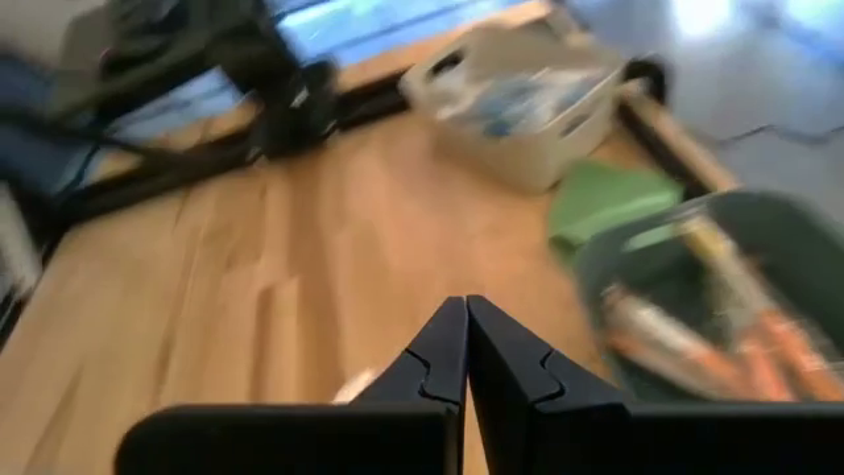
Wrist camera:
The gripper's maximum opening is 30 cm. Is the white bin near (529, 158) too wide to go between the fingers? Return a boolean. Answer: false
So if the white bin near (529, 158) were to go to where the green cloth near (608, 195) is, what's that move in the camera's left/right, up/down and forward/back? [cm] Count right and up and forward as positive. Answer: (+7, -3, -1)
